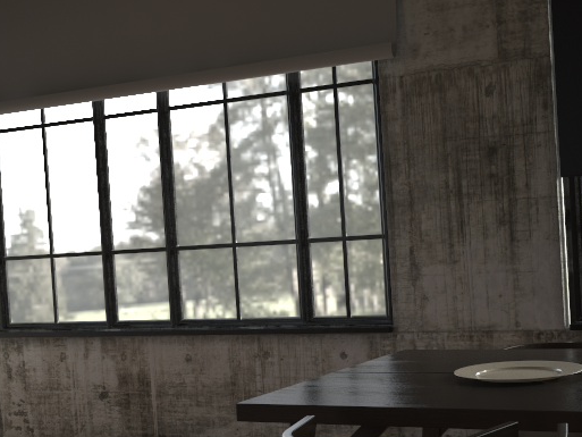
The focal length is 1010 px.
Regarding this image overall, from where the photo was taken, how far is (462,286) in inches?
249

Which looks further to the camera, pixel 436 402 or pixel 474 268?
pixel 474 268

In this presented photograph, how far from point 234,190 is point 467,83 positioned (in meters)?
1.92

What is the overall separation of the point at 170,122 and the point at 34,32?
1.40 m

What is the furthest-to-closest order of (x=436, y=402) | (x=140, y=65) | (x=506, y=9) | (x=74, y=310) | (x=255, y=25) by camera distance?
(x=74, y=310) > (x=140, y=65) > (x=255, y=25) > (x=506, y=9) > (x=436, y=402)

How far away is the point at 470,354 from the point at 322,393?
1.17 m

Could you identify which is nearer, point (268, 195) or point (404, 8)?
point (404, 8)

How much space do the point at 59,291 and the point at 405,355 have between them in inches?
157

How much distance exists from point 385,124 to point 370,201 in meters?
0.53

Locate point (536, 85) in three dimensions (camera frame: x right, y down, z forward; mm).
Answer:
(1490, -807, 6077)

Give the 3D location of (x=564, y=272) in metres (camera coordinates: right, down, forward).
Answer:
(1.67, 0.33, 6.05)

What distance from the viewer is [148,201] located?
767 cm

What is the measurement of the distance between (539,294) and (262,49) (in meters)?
2.52

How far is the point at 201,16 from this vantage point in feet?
23.8

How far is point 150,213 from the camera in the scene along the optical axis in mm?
7658

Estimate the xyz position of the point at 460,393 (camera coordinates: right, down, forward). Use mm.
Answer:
(628, 650, 3688)

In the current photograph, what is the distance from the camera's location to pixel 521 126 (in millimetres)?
6126

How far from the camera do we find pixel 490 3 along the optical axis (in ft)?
20.4

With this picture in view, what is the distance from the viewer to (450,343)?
20.9 feet

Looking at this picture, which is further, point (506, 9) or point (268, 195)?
point (268, 195)

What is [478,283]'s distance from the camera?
6272mm

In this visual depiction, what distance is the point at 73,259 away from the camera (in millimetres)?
8032

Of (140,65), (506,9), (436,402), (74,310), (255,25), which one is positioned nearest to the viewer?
(436,402)
